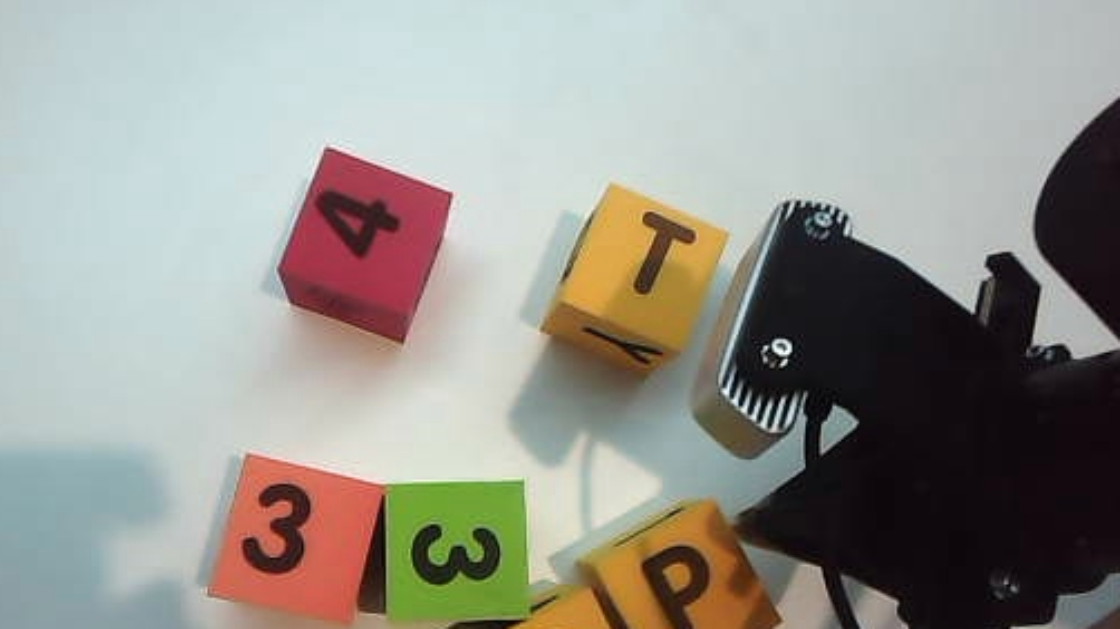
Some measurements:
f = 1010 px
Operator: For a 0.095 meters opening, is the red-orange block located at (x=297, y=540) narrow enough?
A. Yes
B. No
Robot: A.
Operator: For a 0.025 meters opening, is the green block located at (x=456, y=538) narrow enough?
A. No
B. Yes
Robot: A.
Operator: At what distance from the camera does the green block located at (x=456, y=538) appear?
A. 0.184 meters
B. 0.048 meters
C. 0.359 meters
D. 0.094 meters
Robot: C.
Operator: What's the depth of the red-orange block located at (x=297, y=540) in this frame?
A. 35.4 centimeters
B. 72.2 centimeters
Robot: A.
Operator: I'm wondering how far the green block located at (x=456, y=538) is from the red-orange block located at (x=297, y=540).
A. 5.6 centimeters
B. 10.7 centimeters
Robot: A.
